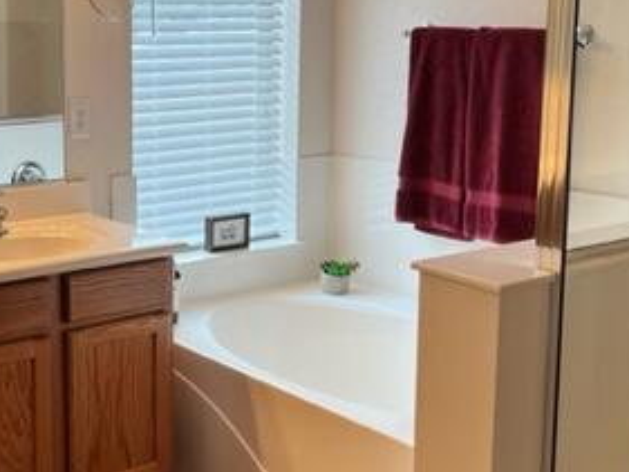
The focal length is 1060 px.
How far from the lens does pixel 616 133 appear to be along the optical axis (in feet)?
7.51

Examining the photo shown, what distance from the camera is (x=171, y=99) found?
350cm

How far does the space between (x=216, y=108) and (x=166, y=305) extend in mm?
962

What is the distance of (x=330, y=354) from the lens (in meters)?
3.62

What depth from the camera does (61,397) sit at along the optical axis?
2.72 meters

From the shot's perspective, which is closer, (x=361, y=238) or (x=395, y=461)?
(x=395, y=461)

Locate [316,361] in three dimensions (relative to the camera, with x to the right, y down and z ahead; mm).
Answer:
(2, 417, 3613)

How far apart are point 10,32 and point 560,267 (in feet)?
5.60

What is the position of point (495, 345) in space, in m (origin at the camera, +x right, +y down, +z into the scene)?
(0.34, 0.21, 2.09)

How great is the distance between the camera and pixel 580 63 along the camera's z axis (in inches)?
86.2

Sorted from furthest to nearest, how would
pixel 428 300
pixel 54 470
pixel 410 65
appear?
pixel 410 65 → pixel 54 470 → pixel 428 300

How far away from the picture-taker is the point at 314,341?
11.9 ft

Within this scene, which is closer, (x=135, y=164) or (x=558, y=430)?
(x=558, y=430)

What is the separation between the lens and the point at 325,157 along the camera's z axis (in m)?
3.87

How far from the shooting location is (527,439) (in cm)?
219

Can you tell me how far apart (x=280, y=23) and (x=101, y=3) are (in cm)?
78

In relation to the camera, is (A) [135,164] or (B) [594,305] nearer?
(B) [594,305]

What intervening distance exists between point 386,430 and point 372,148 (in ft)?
4.65

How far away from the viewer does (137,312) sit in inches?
112

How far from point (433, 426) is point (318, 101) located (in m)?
1.83

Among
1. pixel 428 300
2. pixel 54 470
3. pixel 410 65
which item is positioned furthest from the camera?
pixel 410 65

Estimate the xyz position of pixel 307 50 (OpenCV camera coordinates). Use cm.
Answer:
(-2, -66, 374)

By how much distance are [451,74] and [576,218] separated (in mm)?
1222
